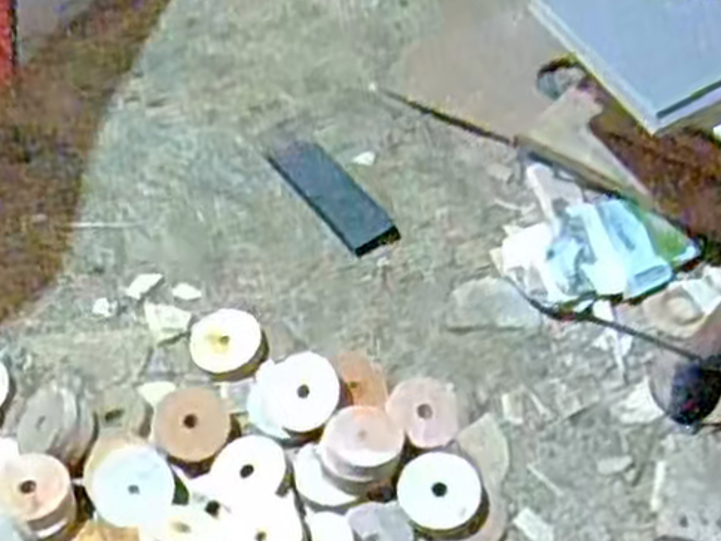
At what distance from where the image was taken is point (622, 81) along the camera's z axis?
2.298 ft

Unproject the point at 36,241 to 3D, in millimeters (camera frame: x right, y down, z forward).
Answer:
(-251, -23, 852)

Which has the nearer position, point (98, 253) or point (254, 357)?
point (254, 357)

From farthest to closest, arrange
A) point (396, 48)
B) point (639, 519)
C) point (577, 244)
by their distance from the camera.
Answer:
1. point (396, 48)
2. point (577, 244)
3. point (639, 519)

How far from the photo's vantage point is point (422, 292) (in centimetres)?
79.9

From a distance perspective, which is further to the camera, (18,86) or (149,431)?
(18,86)

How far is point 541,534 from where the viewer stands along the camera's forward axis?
69.0cm

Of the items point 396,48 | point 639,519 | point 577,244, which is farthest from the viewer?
point 396,48

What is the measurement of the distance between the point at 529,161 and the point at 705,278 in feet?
0.525

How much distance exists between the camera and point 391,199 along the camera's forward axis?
0.849m

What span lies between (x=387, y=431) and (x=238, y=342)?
12.7 cm

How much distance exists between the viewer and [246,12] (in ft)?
3.131

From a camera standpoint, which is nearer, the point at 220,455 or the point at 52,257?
the point at 220,455

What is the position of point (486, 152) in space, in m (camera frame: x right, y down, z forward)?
(0.099, -0.093, 0.866)

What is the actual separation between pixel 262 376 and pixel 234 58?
315mm

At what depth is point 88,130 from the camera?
904mm

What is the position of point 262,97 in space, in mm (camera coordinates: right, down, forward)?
(-81, -142, 902)

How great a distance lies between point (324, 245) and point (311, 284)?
0.034 m

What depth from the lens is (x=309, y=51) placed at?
36.42 inches

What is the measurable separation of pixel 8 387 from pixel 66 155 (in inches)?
8.26

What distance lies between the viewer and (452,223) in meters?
0.832

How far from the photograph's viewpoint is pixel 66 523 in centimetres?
68.7

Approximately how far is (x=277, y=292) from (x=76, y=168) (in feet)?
0.691
